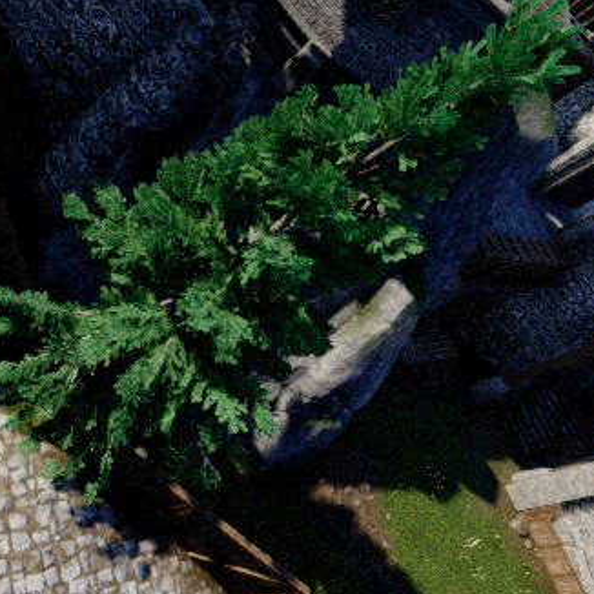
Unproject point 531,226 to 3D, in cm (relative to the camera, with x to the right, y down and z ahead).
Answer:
(881, -289, 2497)

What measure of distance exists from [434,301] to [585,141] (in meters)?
9.29

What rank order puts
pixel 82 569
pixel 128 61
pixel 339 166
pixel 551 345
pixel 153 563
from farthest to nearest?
pixel 551 345
pixel 128 61
pixel 153 563
pixel 82 569
pixel 339 166

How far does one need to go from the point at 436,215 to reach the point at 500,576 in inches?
564

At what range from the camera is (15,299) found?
26.9 ft

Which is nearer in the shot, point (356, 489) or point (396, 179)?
point (396, 179)

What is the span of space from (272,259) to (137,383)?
2.71 meters

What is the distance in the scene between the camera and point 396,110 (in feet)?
24.2

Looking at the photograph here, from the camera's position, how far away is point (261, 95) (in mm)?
12599

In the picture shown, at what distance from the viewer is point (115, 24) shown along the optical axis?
44.0ft

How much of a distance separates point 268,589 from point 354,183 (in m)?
8.92

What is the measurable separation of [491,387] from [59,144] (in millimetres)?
20563

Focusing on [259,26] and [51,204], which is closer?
[259,26]

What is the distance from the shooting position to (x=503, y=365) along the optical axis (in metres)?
30.1

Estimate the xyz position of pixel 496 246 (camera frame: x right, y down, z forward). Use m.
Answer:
(6.32, -1.78, 20.93)

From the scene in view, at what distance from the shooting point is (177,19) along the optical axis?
12.8 metres

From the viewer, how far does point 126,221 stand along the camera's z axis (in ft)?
32.1

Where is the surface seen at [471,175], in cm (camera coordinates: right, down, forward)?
(407, -304, 1521)

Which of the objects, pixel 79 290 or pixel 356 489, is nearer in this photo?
pixel 79 290

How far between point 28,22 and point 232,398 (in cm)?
1228

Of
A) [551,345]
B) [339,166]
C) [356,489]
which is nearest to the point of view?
[339,166]

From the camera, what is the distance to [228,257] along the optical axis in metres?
9.26

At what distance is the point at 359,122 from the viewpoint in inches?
276
